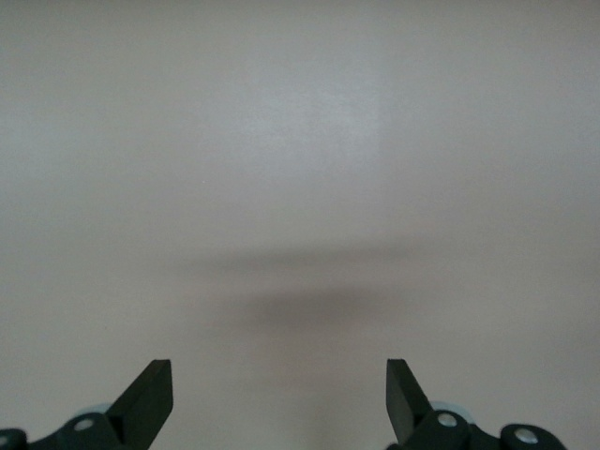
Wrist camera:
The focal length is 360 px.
depth at the spot at (x=92, y=103) ... 534 mm
viewer distance to the spot at (x=412, y=351) ... 579 mm
the spot at (x=295, y=332) depth estimate ... 581 mm
the spot at (x=486, y=126) ↔ the spot at (x=330, y=399) distance ... 489 mm
the spot at (x=295, y=332) → the spot at (x=412, y=351) length ... 188 mm
point-to-point distance the spot at (x=92, y=103)–the spot at (x=256, y=307) ... 394 mm
sensor-to-spot at (x=256, y=307) distance ... 576 mm
